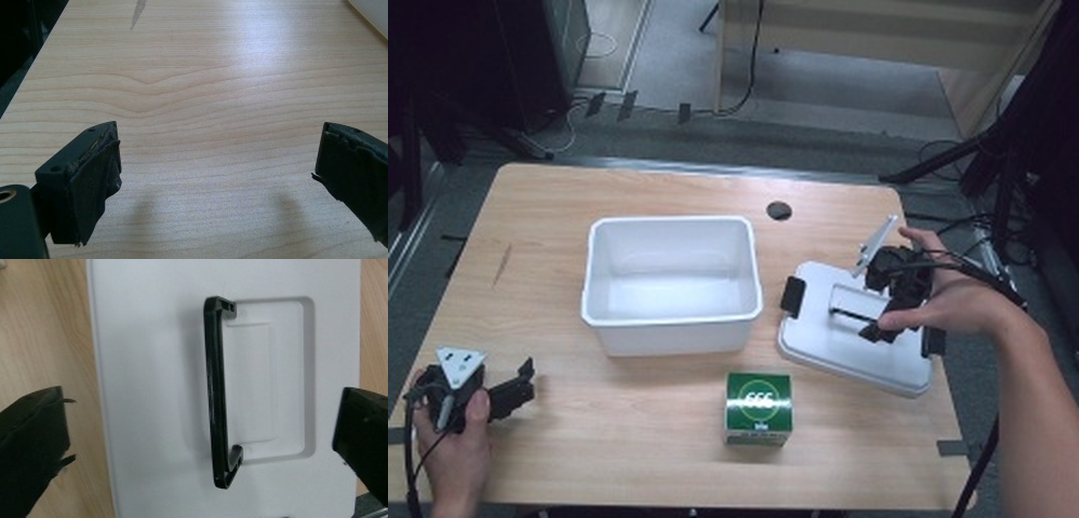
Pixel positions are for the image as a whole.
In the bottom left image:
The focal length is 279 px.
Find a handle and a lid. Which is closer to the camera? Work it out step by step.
Handle: at (216, 386), depth ≈ 14.8 cm
Lid: at (144, 323), depth ≈ 17.3 cm
Depths: 14.8 < 17.3
Closer to the camera: handle
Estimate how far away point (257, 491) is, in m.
0.193
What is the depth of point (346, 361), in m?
0.185
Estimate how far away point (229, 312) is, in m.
0.162
